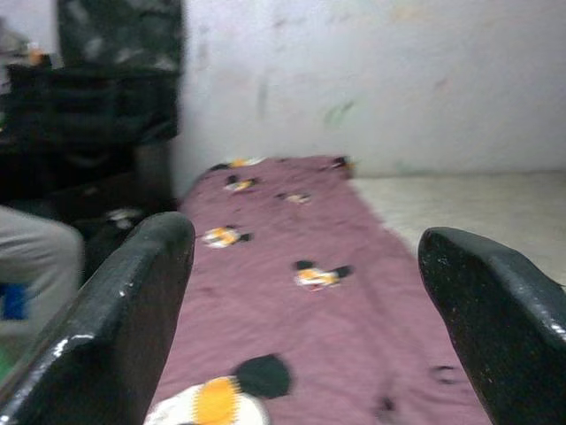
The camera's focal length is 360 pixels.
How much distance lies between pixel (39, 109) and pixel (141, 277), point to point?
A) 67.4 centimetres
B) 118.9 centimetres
B
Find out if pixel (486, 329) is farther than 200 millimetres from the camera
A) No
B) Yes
A
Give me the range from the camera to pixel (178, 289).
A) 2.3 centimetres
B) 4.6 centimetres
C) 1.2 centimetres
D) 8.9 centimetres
D
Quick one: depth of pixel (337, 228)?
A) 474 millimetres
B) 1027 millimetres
B
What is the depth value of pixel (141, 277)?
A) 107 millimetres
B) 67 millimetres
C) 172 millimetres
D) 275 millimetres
B
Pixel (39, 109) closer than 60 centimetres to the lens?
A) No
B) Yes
A
